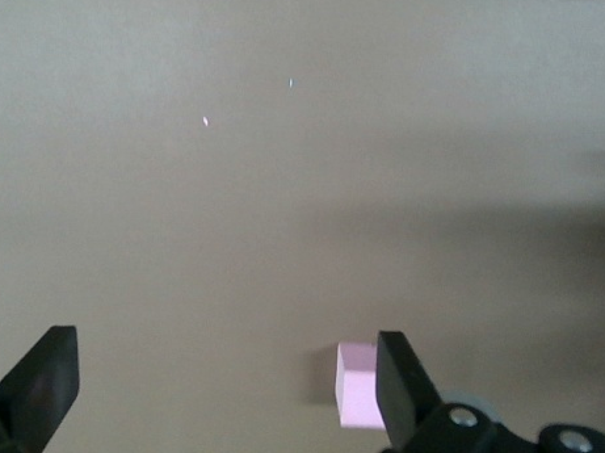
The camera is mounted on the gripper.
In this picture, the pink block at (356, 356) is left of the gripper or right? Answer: right
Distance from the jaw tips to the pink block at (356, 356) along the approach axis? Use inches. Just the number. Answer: 15.1
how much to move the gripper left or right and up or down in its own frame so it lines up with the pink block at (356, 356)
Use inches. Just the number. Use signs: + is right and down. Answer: 4.6, 7.3
